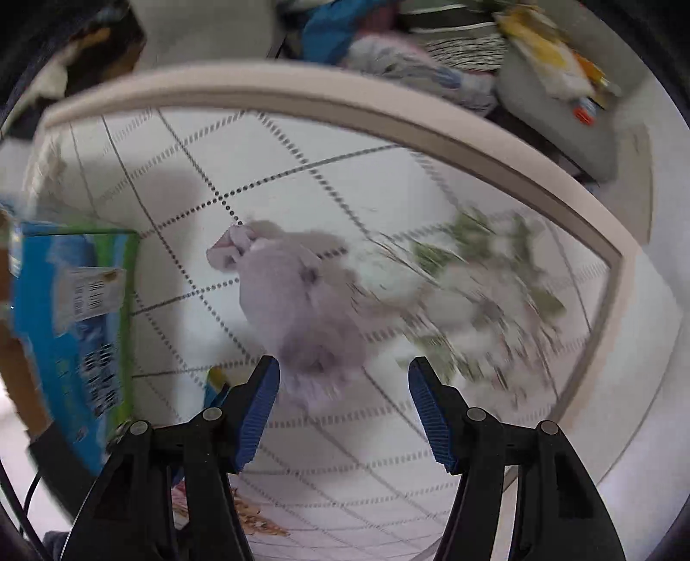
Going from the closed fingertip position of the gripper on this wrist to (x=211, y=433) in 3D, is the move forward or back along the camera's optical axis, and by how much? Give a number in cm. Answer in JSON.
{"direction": "back", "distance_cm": 6.6}

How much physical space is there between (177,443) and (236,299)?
12.0 centimetres

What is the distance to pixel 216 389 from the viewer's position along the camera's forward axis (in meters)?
0.177

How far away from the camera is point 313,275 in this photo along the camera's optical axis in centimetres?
15.2

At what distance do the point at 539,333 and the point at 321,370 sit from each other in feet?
0.545

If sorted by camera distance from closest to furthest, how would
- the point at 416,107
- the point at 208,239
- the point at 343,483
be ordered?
the point at 416,107 < the point at 208,239 < the point at 343,483

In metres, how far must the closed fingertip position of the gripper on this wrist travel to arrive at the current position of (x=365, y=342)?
0.045

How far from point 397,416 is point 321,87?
24.1cm

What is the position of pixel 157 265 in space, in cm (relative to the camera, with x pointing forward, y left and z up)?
(17.0, 14.4, 2.2)

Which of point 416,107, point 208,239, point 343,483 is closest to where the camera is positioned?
point 416,107

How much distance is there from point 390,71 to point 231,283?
61.3cm

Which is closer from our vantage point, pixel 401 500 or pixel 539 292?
pixel 539 292

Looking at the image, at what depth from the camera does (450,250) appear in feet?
0.514

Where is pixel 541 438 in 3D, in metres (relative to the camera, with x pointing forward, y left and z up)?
(0.056, -0.062, -0.046)

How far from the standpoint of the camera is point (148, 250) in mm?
168

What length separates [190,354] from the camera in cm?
18.3

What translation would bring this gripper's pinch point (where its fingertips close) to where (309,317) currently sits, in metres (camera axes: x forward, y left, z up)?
(0.021, 0.020, 0.022)

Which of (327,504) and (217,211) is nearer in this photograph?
(217,211)

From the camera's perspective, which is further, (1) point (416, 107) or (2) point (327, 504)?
(2) point (327, 504)

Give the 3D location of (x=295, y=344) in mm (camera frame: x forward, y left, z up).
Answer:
(151, 27, -30)

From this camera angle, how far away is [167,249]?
16.7 cm

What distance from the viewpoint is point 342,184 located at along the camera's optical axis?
153mm

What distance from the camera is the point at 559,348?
0.164 meters

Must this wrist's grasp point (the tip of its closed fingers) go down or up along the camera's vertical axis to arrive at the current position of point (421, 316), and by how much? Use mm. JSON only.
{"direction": "up", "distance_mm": 21}

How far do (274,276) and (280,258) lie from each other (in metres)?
0.010

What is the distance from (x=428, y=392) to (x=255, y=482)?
0.761ft

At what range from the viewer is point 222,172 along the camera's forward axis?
154 mm
